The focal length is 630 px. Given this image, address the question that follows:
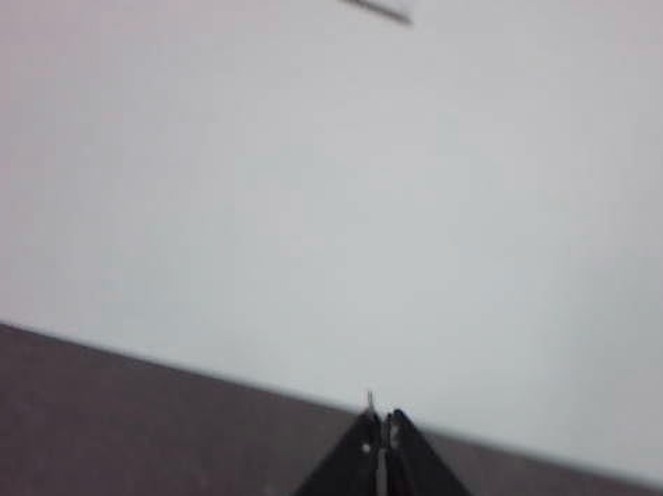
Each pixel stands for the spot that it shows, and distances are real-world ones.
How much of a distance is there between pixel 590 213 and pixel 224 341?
489mm

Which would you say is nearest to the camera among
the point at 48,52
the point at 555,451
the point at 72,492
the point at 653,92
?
the point at 72,492

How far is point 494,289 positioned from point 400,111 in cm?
25.7

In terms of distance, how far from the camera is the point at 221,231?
0.761 metres

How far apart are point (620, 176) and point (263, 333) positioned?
48.9 centimetres

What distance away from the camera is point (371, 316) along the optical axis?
0.802 m

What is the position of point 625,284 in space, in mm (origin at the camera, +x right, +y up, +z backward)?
(391, -48, -816)

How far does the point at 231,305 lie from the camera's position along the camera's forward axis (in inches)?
30.89

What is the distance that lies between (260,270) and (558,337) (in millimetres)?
405

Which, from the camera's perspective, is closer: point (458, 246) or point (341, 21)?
point (341, 21)

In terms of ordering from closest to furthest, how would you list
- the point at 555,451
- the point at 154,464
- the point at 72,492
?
1. the point at 72,492
2. the point at 154,464
3. the point at 555,451

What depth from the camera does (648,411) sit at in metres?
0.874

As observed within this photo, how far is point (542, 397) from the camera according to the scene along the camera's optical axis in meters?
0.854

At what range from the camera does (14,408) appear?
0.621 m

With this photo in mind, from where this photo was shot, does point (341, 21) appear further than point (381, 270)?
No

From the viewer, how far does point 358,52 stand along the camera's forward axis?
71.9 centimetres

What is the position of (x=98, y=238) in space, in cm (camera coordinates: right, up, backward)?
(-26.2, 1.0, -75.1)

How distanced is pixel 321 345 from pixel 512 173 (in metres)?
0.322

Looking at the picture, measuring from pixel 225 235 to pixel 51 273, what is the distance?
0.199 metres

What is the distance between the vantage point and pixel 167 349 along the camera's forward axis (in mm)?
794

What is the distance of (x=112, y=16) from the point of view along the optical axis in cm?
69.5

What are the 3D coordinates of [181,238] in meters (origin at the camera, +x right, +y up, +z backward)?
(-0.173, 0.011, -0.758)
